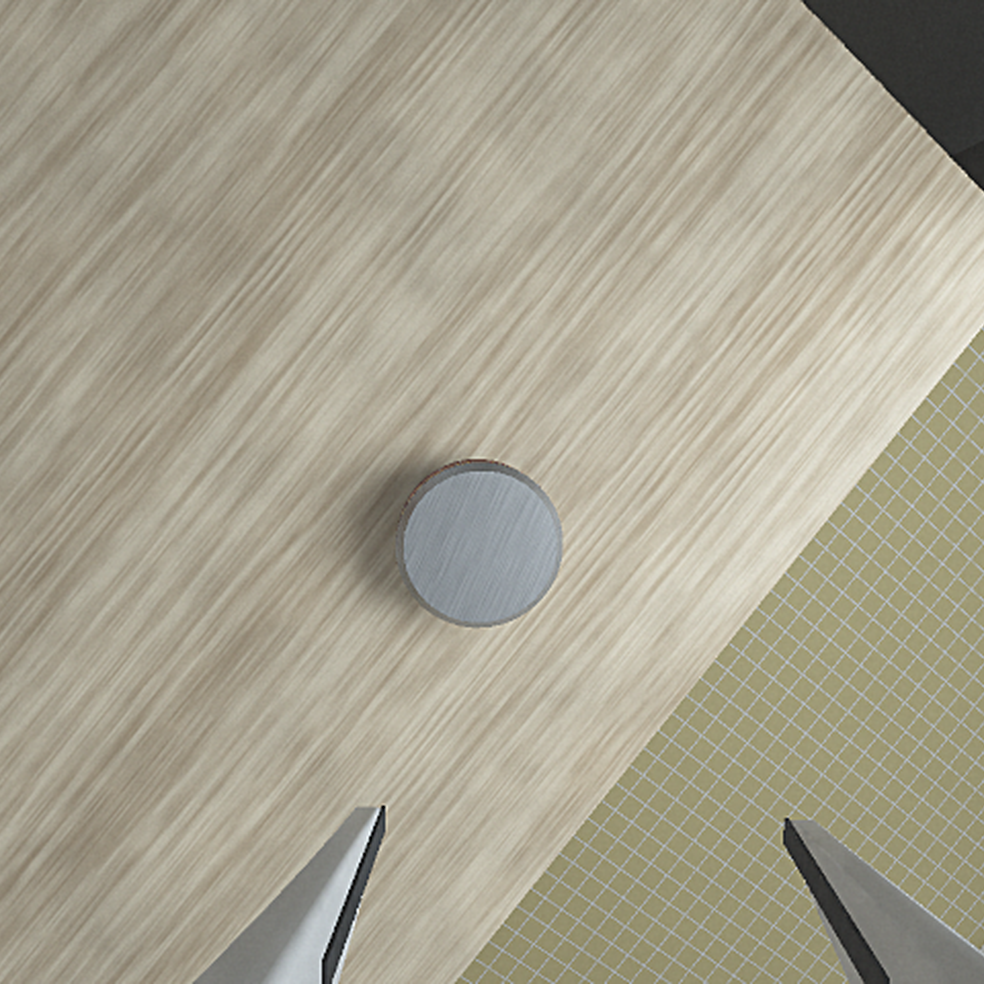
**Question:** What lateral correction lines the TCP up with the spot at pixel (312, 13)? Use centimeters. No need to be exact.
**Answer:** Left 12 centimeters.

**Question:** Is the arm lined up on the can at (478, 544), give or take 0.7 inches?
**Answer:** No.

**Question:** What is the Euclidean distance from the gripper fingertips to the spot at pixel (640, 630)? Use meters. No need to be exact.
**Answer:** Roughly 0.30 meters.

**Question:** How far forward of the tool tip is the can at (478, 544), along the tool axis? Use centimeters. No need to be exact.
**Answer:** Roughly 24 centimeters.

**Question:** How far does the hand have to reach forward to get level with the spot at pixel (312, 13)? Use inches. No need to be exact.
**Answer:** Roughly 11 inches.

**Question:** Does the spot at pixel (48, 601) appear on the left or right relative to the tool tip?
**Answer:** Left.

